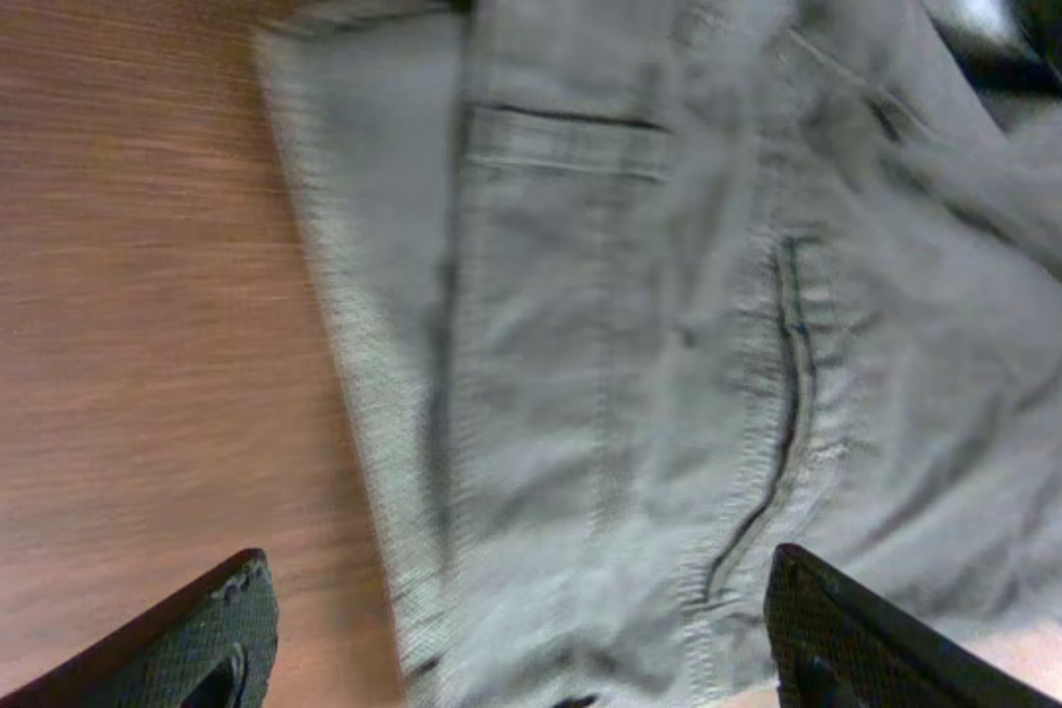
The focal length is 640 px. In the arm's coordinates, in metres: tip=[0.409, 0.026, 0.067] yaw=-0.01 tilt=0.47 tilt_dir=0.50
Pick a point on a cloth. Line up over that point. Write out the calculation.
Cloth: pixel (712, 276)
Going straight down, the gripper lands at: (398, 418)
Error right in the picture ≈ 0.100 m
Error up in the picture ≈ 0.033 m
Picture right, in the arm's axes = (cos(yaw), sin(yaw)) = (cos(-0.01), sin(-0.01)) = (1.000, -0.010)
Picture up, in the arm's axes = (-sin(yaw), cos(yaw)) = (0.010, 1.000)
Move = error right × picture right + error up × picture up = 0.100 × (1.000, -0.010) + 0.033 × (0.010, 1.000) = (0.100, 0.032) m
Goal = tip + move = (0.409, 0.026) + (0.100, 0.032) = (0.509, 0.058) m
Distance to move = √(0.100² + 0.032²) = 0.105 m
Lined up already (within 0.02 m)? 0.105 ≥ 0.02, so no
